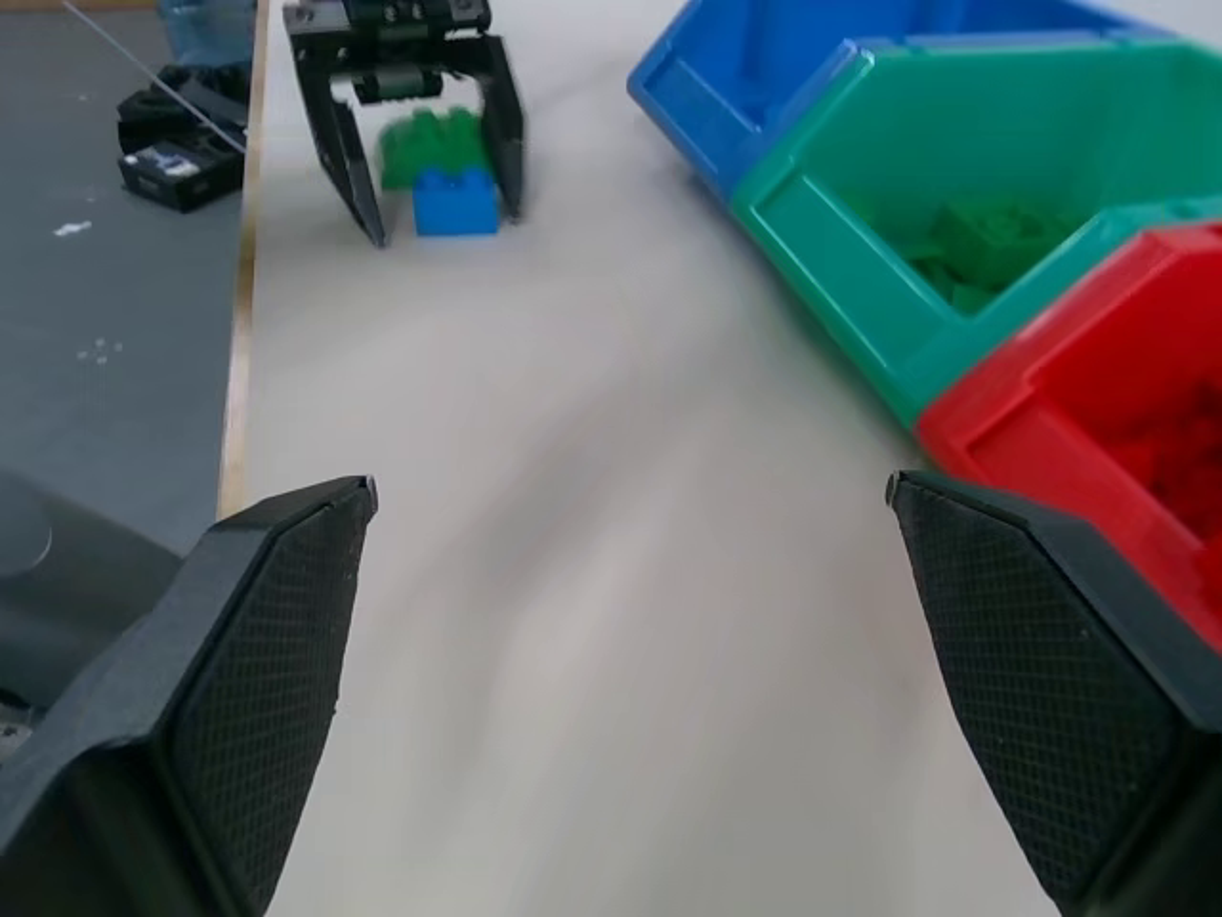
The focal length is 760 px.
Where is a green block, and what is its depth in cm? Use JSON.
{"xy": [422, 142], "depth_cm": 31.2}
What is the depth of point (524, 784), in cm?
15.3
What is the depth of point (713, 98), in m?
0.294
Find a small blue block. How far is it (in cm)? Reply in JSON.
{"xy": [455, 205], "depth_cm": 29.1}
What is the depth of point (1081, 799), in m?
0.065
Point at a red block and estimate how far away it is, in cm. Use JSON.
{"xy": [1093, 362], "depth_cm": 18.1}
